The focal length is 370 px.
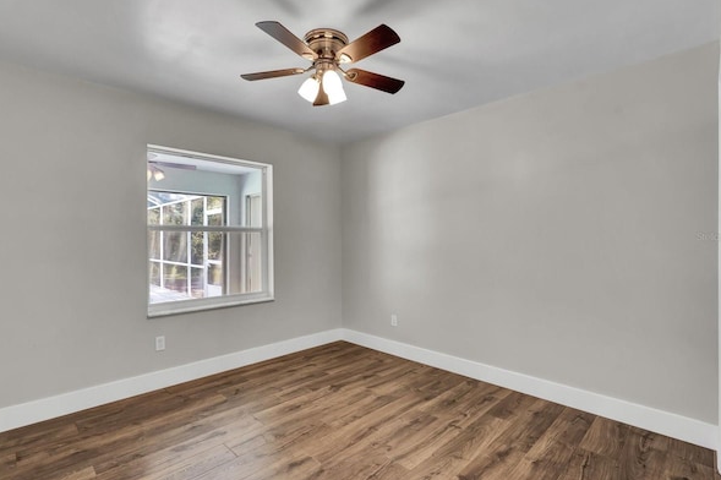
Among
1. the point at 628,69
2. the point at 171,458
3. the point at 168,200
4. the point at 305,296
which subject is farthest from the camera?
the point at 305,296

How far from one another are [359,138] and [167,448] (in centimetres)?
352

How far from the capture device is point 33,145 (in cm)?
259

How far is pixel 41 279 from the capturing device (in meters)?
2.61

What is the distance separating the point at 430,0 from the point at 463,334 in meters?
2.76

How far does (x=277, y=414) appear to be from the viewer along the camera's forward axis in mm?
2740

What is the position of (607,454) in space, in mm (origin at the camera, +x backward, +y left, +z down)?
(-2261, -1471, 1280)

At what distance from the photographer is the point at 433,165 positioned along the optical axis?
3.76 m

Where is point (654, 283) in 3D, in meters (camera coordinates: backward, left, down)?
(-2.53, -1.96, 0.29)

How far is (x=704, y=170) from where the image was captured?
2344mm

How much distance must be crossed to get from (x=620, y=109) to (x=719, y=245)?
42.8 inches

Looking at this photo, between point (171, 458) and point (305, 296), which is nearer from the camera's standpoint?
point (171, 458)

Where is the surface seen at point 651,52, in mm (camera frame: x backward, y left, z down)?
(-2432, -1879, -1214)

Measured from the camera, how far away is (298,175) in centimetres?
428

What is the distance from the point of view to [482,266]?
3.41m

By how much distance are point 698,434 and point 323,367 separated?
9.22 feet

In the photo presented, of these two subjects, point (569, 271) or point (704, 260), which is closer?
point (704, 260)

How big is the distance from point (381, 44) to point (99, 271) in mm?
2674

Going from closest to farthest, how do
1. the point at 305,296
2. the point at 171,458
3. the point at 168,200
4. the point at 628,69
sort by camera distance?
the point at 171,458 < the point at 628,69 < the point at 168,200 < the point at 305,296

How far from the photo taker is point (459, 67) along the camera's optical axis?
2.65 meters

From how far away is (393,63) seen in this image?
8.47ft

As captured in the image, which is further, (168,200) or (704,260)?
(168,200)

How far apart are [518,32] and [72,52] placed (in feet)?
9.19
